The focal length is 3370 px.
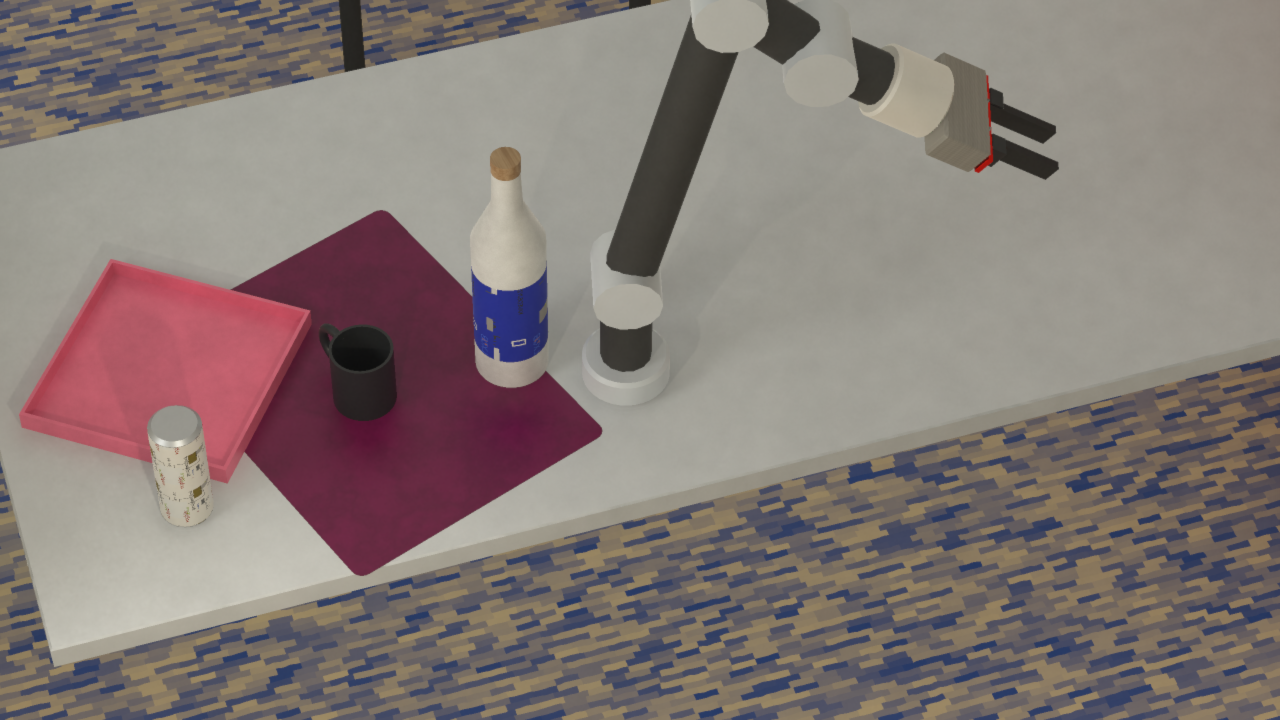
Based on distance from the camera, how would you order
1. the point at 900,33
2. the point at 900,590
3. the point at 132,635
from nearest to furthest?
the point at 132,635
the point at 900,33
the point at 900,590

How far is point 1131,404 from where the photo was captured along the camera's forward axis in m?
4.284

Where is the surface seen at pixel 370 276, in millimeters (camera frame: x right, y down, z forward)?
(-286, -89, 3568)

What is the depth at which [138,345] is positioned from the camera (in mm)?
3499

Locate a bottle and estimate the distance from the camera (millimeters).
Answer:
(509, 281), 3345 millimeters

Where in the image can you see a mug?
[360, 370]

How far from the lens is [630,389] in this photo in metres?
3.431

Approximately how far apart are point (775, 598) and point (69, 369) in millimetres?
1005

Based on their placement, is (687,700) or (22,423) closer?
(22,423)

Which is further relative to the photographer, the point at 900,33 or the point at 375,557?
the point at 900,33

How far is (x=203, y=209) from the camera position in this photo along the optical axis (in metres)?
3.630

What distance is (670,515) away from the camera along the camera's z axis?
416.3 cm

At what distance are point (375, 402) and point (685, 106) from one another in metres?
0.497

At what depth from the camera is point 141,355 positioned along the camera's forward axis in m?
3.490

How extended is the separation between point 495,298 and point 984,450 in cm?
105.6

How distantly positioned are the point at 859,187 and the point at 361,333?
59.2cm

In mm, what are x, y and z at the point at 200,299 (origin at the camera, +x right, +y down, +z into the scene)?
(-462, -64, 3541)

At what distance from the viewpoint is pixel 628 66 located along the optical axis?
3.777 metres

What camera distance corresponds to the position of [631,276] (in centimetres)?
332.7
